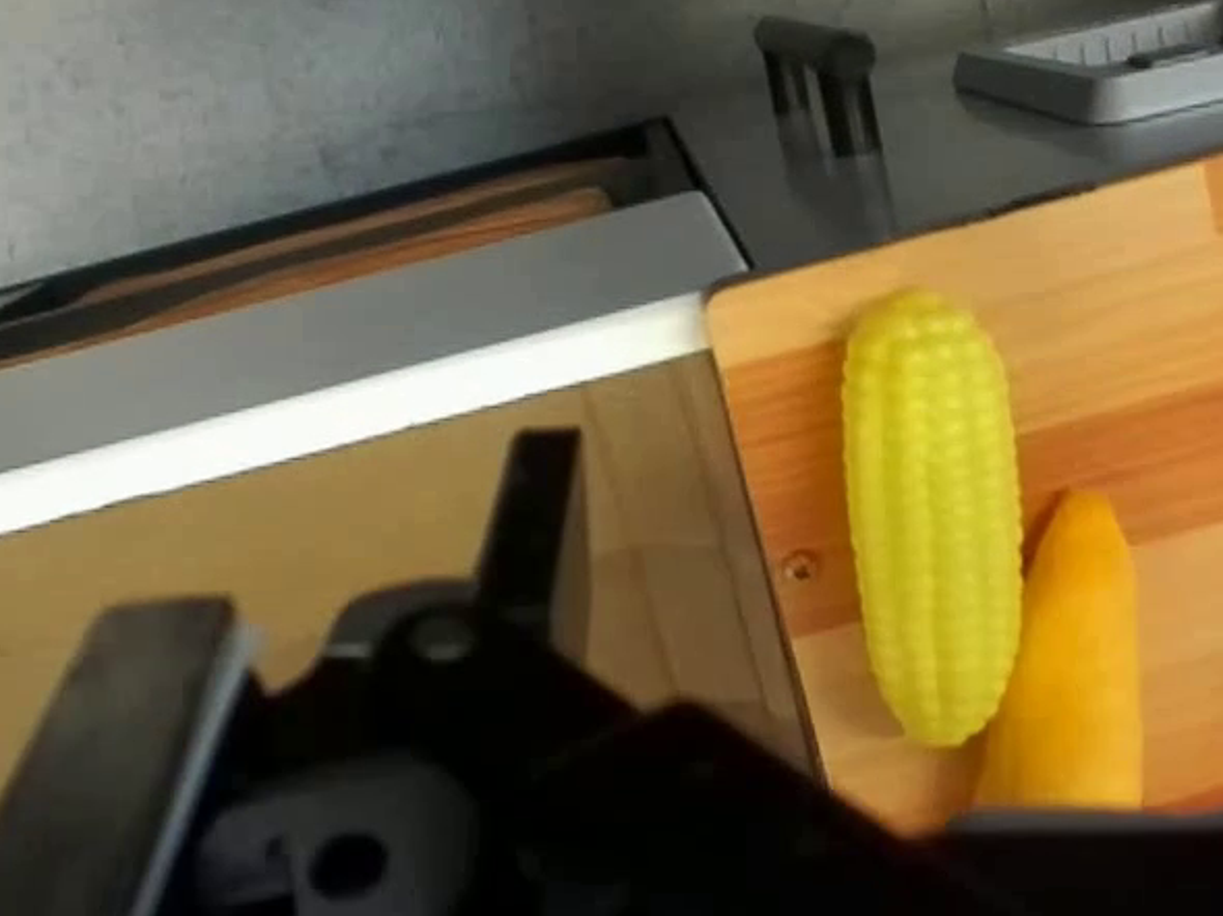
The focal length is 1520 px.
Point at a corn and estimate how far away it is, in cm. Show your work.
Pixel: (935, 498)
Opposite edges: (914, 291), (955, 743)
Span in the image = sqrt((955 - 914)^2 + (743 - 291)^2) = 454 px
Actual span: about 9.0 cm
Distance = focal length * actual span / span in the image = 1520 * 9.0 / 454 = 30.1 cm
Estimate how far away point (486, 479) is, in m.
0.412
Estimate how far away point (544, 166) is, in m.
0.890
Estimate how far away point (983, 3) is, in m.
0.904
